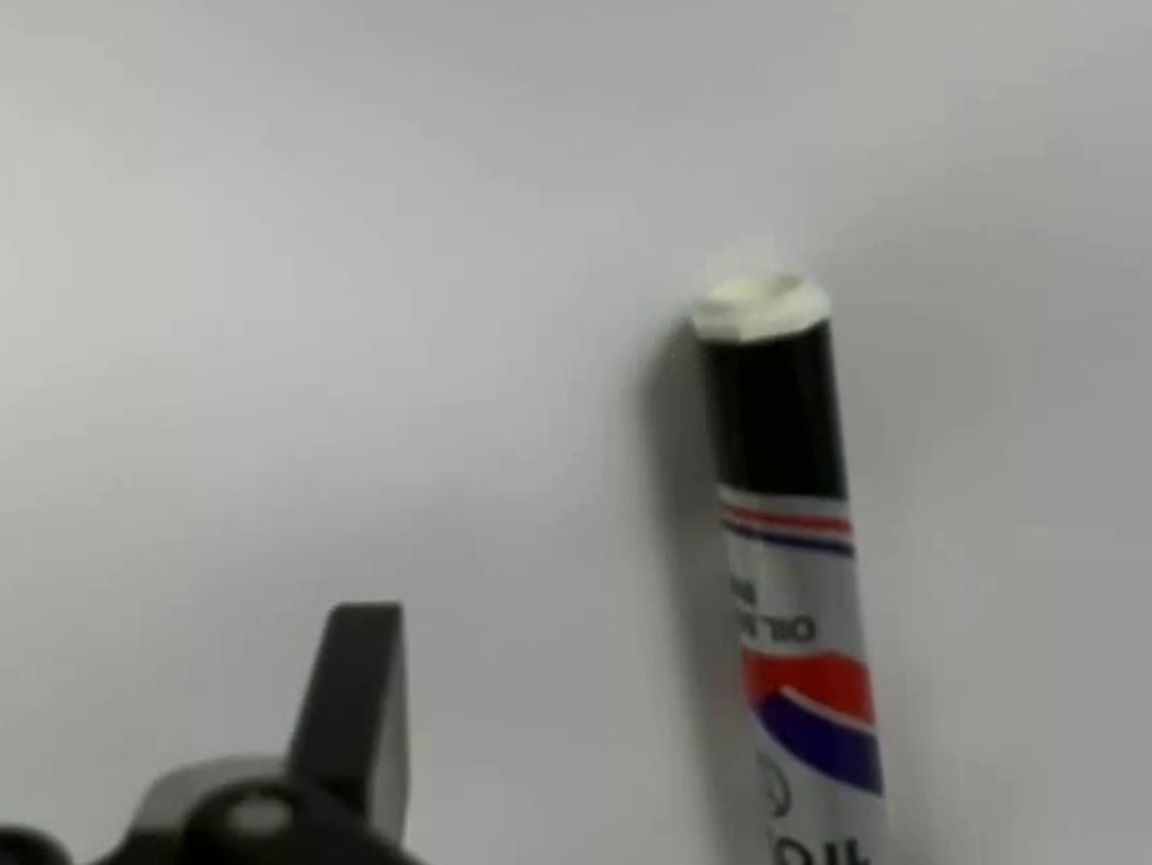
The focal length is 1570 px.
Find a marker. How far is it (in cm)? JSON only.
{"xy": [758, 320], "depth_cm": 18.1}
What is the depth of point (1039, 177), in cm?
18.7
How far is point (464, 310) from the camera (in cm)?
19.5
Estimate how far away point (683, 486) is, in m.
0.201
